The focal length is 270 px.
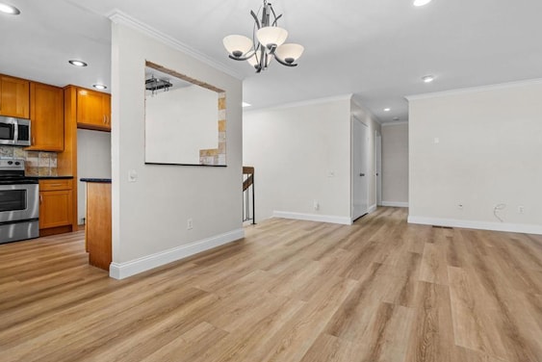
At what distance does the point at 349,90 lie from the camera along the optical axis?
192 inches

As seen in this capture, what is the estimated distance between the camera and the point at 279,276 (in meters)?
2.63

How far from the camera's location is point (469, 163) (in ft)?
16.1

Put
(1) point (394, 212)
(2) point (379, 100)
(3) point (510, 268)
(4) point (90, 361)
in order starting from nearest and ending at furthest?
(4) point (90, 361) < (3) point (510, 268) < (2) point (379, 100) < (1) point (394, 212)

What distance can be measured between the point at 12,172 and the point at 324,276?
493cm

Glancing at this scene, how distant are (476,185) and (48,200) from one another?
713 centimetres

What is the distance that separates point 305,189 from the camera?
18.7ft

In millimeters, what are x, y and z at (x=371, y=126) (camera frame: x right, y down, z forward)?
(2514, -1380, 6924)

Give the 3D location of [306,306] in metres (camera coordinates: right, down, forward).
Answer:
(0.26, 0.93, 2.06)

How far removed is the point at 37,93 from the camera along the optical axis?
4160 millimetres

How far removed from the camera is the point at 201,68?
3.35m

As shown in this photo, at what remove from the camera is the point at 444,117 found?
5.08 m

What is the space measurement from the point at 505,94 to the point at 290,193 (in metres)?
4.08

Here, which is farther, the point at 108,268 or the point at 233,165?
the point at 233,165

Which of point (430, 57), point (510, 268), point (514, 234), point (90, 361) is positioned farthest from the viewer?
point (514, 234)

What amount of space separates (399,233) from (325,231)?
116 centimetres

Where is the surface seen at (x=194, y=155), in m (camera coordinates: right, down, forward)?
(-1.36, -0.46, 4.80)

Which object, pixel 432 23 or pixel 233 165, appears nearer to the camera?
pixel 432 23

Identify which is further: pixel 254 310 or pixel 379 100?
pixel 379 100

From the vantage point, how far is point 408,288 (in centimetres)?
239

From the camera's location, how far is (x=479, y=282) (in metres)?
2.54

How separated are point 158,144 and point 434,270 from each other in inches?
185

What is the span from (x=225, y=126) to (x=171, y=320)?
8.32ft
